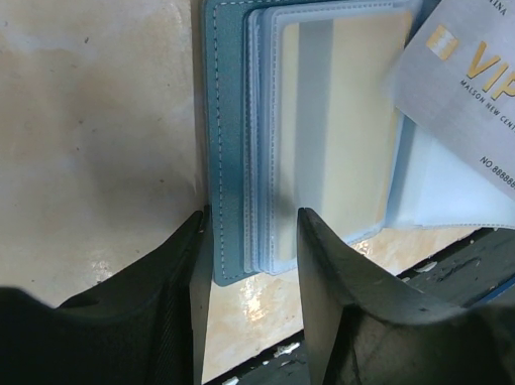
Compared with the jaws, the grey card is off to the right.
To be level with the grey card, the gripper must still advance 4.5 cm.
